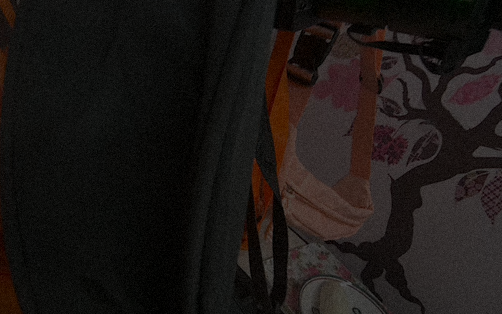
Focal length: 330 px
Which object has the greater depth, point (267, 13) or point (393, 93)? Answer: Point (393, 93).
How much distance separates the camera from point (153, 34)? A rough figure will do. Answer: About 9 centimeters.
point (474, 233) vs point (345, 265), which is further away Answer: Point (345, 265).
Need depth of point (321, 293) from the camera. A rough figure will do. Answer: About 71 centimeters.
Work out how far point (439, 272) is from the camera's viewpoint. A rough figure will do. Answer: About 77 centimeters.
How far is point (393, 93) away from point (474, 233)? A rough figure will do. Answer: About 30 centimeters.
